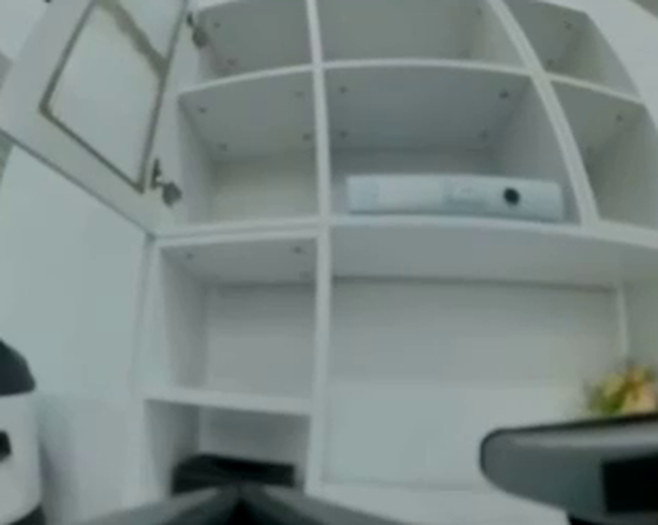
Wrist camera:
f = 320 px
Find the cabinet door. Give the pixel, then the depth in centimetres. It may not be in the frame, in which case answer "null".
=> (110,60), 37.1 centimetres
Measure how far the spot at pixel (392,158) and the spot at pixel (216,58) are from each other. (Unit: centimetres)
=> Roughly 53.4 centimetres.
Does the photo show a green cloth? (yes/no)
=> No.
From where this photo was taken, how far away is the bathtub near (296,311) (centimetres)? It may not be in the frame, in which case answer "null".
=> null
